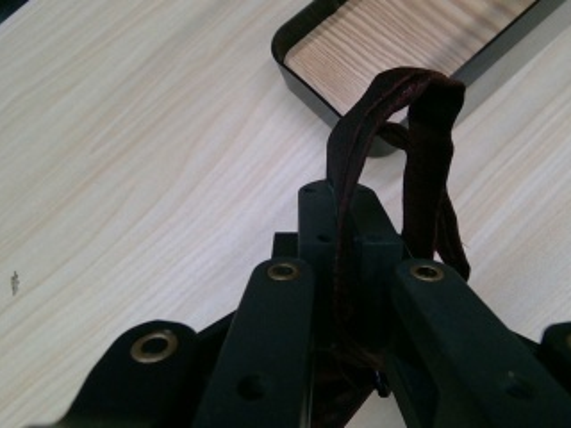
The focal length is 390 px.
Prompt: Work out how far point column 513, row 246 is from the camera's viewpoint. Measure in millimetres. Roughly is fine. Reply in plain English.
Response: Approximately 192 millimetres.

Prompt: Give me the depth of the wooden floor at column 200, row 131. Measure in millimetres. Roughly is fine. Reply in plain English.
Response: About 262 millimetres.

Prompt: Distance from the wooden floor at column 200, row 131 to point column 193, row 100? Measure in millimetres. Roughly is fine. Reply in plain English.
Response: The distance is about 26 millimetres.

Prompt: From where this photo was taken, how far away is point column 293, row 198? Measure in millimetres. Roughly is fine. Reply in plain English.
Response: It's roughly 230 millimetres from the lens.

